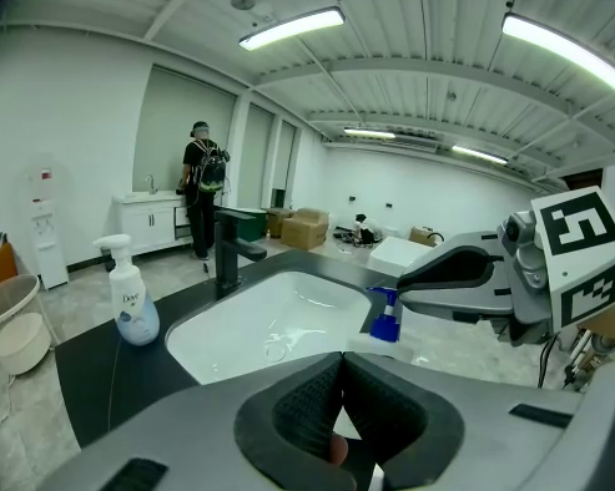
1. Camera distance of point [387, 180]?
around 4.581 m
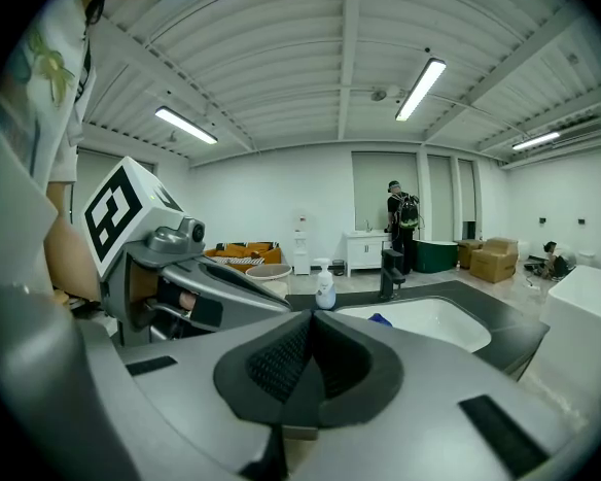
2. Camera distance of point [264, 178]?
around 3.279 m
